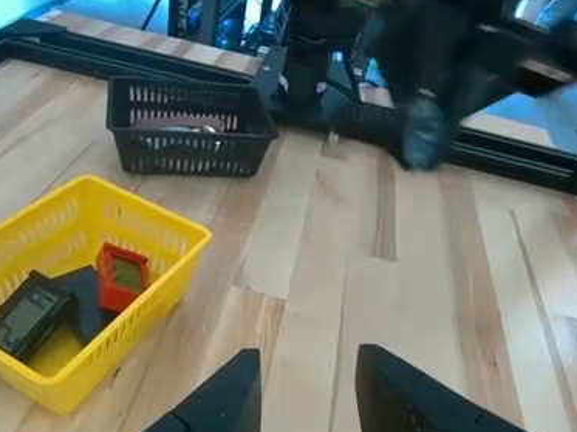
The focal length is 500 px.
Estimate the sideways and vertical offset of the black basket at (157, 150) from the gripper's line of sight.
A: left: 11 centimetres, then up: 1 centimetre
B: right: 11 centimetres, then up: 1 centimetre
A
From the jaws, how far left or right is the yellow tray at (45, 240)?
A: left: 17 centimetres
B: right: 17 centimetres
A
If I'm looking through this camera, how far away is the black basket at (157, 150)?
A: 23 centimetres
B: 90 centimetres
C: 46 centimetres
D: 176 centimetres
C
